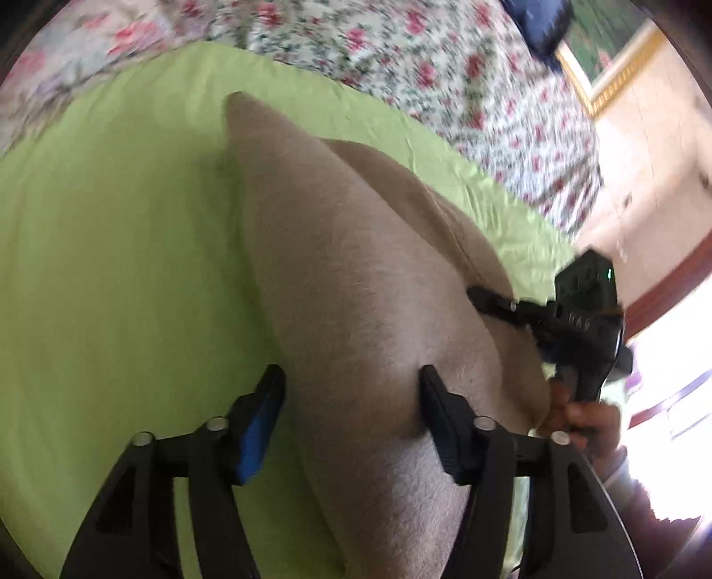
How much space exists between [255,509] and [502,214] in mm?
575

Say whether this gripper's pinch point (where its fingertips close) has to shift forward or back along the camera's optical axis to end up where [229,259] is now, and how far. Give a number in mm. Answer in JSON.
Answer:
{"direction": "forward", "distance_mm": 27}

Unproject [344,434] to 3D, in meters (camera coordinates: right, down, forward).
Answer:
(-0.002, 0.050, 0.095)

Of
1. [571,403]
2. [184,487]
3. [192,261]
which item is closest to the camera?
[184,487]

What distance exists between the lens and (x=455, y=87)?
36.6cm

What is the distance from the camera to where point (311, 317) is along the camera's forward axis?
0.111 metres

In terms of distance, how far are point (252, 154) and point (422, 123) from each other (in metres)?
0.442

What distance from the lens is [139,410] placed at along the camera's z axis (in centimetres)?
9.3

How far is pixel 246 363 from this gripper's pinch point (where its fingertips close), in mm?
54

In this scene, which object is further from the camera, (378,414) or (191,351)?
(191,351)

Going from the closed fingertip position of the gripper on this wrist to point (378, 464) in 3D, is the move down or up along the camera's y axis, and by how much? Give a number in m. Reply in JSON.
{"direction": "down", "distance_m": 0.026}

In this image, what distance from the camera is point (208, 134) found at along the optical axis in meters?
0.188

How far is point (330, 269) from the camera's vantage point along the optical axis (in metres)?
0.115

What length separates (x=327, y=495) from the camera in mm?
91

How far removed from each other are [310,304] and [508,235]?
0.478m

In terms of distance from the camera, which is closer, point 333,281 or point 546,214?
point 333,281

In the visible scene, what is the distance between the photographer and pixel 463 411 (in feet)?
0.269

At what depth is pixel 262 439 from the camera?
0.080 metres

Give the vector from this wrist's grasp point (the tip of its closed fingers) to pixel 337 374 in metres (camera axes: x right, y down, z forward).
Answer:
(-0.005, -0.006, -0.028)

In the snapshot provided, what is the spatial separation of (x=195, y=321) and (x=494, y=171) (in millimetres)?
683

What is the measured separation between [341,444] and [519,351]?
0.168 m

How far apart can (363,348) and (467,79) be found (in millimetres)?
527

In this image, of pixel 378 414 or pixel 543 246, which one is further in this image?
pixel 543 246

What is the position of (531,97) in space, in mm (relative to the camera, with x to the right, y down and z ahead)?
(403, -448, 382)

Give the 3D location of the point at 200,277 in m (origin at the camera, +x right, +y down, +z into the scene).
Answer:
(-0.087, -0.013, 0.142)

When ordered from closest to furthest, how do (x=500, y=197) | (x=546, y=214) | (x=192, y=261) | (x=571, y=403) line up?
(x=192, y=261) < (x=571, y=403) < (x=500, y=197) < (x=546, y=214)

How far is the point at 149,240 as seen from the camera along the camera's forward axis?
13.1 cm
